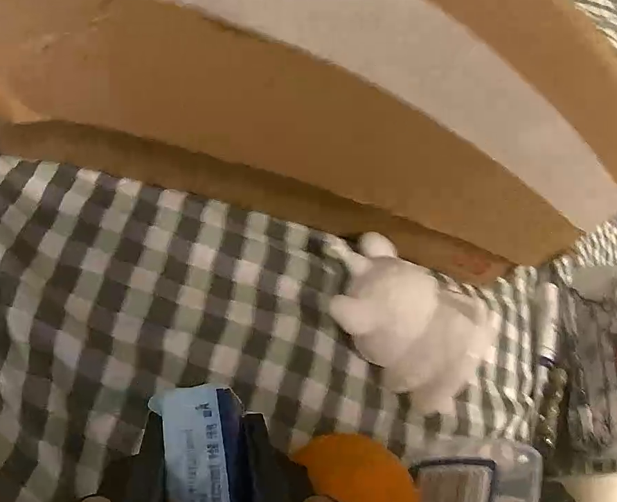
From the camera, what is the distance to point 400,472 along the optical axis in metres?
0.119

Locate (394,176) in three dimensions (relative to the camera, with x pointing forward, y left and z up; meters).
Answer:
(0.147, -0.031, 0.026)

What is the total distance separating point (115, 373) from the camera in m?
0.126

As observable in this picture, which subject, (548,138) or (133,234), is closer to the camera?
(548,138)

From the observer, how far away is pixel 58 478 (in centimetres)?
10.1

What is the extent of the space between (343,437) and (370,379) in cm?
4.7

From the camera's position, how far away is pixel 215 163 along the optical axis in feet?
0.489

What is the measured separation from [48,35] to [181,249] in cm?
9.4

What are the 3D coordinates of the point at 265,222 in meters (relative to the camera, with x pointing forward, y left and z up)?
(0.182, 0.018, 0.012)

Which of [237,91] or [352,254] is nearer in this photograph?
[237,91]

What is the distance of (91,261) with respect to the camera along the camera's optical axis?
14.0 cm

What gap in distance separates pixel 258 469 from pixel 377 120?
0.330 ft

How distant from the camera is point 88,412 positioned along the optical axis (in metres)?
0.116

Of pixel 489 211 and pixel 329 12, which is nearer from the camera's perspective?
pixel 329 12

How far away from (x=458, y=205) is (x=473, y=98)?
52mm

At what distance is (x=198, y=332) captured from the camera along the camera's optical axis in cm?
14.8

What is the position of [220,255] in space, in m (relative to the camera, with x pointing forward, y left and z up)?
(0.166, 0.035, -0.002)

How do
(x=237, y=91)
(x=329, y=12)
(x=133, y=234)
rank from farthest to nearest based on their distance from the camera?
(x=133, y=234) > (x=237, y=91) > (x=329, y=12)

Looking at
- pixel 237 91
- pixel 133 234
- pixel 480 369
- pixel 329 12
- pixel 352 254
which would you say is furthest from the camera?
pixel 480 369

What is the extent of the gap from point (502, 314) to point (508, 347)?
20mm

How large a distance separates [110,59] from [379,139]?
0.270ft

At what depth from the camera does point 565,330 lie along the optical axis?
0.817 feet

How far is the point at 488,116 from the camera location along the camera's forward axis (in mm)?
121
